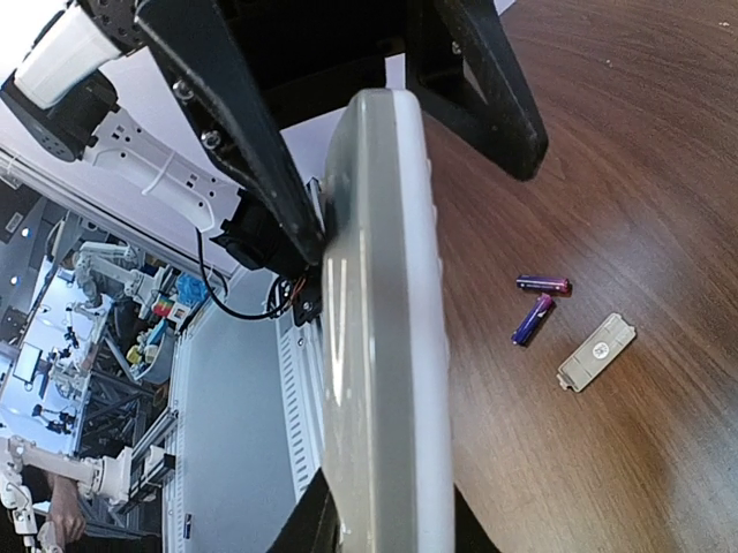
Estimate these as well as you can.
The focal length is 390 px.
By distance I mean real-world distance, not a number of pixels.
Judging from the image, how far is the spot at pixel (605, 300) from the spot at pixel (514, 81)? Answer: 22.1 cm.
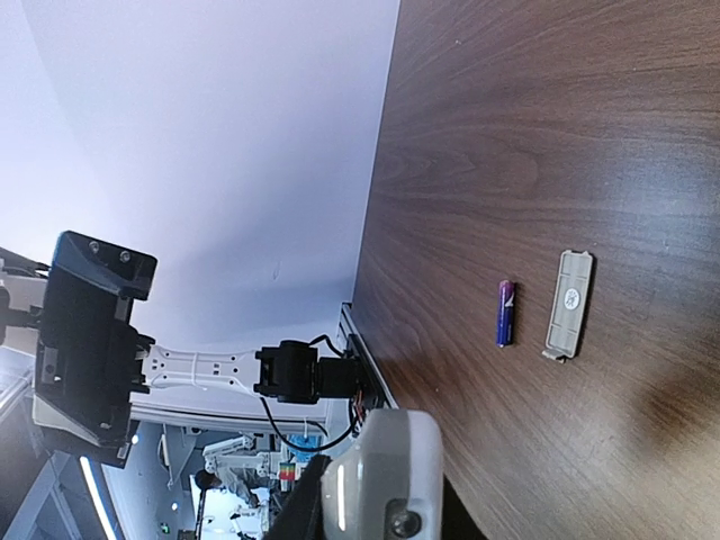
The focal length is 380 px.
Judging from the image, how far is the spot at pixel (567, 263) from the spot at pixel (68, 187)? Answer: 79.8 cm.
